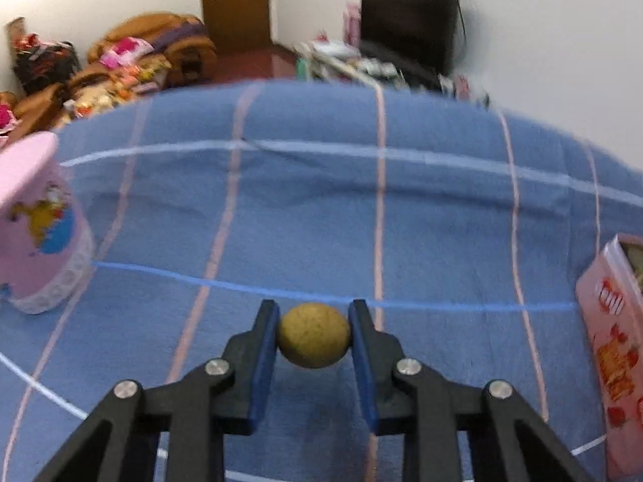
How wide does the hand have to open to take the small greenish-yellow round fruit? No need to be exact. 3 cm
the depth at the small greenish-yellow round fruit? No need to be exact. 10 cm
